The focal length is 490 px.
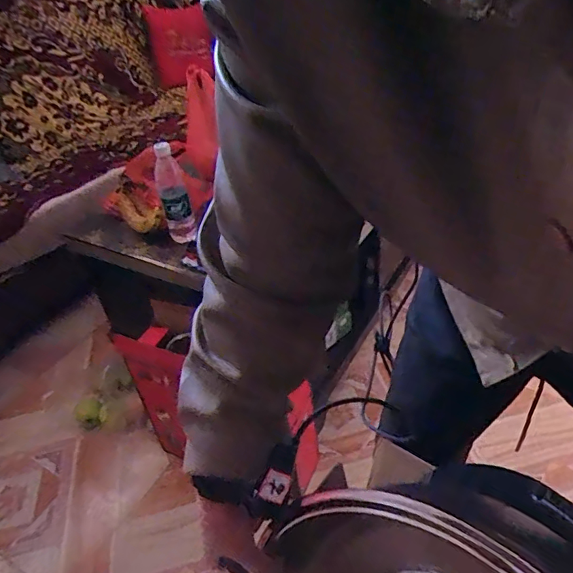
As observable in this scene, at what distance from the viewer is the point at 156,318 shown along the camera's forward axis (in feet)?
3.820

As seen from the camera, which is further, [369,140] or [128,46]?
[128,46]

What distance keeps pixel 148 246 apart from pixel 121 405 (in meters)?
0.472

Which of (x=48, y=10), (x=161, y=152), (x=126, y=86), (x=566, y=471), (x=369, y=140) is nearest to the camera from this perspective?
(x=369, y=140)

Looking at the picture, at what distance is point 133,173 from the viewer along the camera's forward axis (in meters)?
1.157

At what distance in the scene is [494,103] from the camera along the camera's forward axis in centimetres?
18.3

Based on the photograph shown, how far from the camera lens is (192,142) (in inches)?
46.05

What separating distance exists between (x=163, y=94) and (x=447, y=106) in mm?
2106

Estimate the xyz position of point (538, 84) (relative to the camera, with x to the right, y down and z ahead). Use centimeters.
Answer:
(8.3, -6.6, 15.9)

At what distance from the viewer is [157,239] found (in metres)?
1.145

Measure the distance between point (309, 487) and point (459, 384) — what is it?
0.746 ft

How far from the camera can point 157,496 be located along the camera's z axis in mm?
1138

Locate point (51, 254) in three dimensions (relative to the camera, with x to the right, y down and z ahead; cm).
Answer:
(-77.1, -10.6, 159.5)

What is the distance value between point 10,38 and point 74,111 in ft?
0.966

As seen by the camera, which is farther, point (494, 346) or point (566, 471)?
point (566, 471)

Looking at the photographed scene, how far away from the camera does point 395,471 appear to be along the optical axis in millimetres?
647

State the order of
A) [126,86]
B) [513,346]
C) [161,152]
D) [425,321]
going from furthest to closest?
[126,86]
[161,152]
[425,321]
[513,346]

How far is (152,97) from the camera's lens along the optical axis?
2102mm

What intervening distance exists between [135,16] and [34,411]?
64.67 inches

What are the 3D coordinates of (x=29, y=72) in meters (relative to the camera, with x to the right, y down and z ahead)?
(-0.891, -0.739, 1.684)

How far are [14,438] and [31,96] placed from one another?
3.722ft

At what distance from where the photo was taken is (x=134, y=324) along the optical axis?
130.9 centimetres

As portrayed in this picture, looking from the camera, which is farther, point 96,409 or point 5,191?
point 5,191
